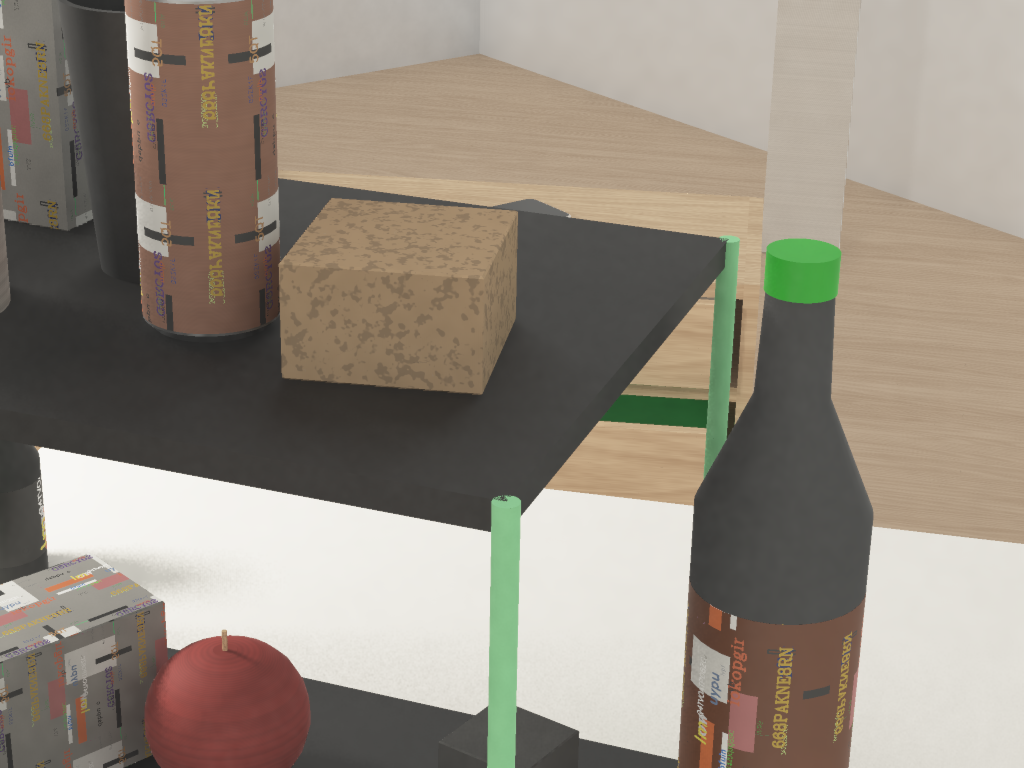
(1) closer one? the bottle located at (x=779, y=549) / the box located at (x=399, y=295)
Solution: box
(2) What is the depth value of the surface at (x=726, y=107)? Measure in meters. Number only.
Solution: 4.19
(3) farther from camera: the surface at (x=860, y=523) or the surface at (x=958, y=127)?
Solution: surface at (x=958, y=127)
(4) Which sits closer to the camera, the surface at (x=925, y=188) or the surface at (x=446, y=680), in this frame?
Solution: surface at (x=446, y=680)
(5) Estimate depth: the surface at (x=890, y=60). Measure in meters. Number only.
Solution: 3.80
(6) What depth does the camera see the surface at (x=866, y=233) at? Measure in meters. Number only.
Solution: 3.66
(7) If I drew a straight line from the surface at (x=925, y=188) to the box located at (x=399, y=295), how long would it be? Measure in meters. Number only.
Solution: 3.22
